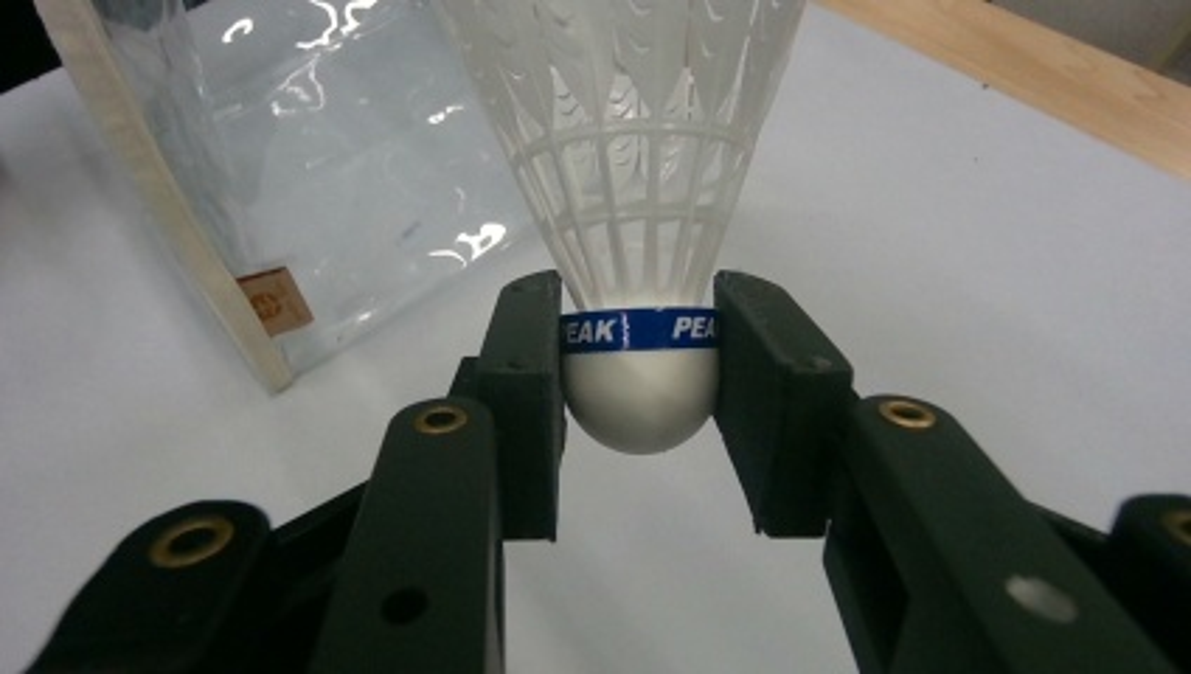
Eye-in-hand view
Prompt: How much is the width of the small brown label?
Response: 1.7 cm.

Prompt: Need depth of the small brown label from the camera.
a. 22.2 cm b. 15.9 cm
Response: a.

